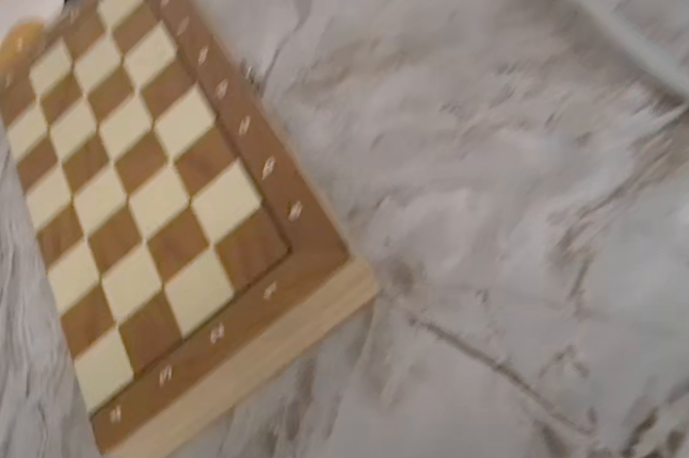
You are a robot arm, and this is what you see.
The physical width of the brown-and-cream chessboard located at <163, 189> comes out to 4.4 inches.
